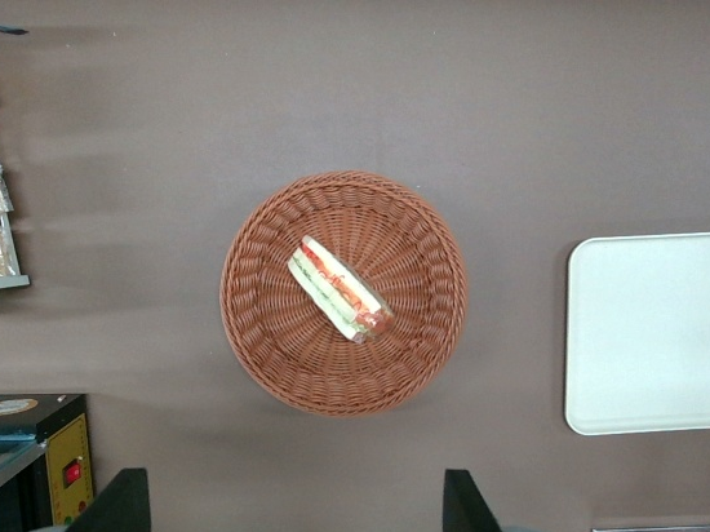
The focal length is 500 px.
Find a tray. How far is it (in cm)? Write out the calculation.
Pixel: (657, 319)
Endpoints: (656, 236), (656, 430)
Apparent size = 430 − 236 = 194 px
Physical size ≈ 25.3 cm
Distance = focal length × physical size / apparent size = 500 × 25.3 / 194 = 65.2 cm
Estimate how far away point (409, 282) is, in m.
0.61
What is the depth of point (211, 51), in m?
0.58
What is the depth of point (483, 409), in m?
0.65
